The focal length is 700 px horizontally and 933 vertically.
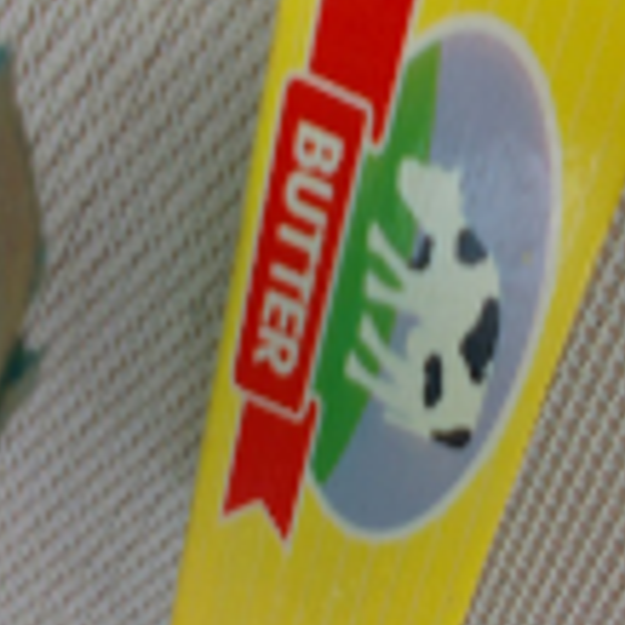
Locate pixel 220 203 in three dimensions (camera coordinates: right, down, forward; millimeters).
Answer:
(-14, -13, 107)

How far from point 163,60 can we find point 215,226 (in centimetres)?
2.0

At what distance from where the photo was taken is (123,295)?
4.37 inches

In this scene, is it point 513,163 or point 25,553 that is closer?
point 513,163

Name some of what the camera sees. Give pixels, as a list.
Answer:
- yellow box [392,341]

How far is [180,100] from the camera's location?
10.1cm

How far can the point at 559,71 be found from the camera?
75mm

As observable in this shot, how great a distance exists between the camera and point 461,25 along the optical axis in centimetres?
7.4

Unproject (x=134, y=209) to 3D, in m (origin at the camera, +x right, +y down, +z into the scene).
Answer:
(-0.027, -0.012, 0.106)

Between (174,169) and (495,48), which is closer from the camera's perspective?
(495,48)

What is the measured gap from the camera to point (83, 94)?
0.099m

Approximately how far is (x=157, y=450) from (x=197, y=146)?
0.042 metres

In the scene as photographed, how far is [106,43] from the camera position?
0.097m

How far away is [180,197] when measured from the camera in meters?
0.106

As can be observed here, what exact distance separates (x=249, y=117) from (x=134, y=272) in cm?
2.6

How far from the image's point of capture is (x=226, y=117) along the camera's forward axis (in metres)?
0.102
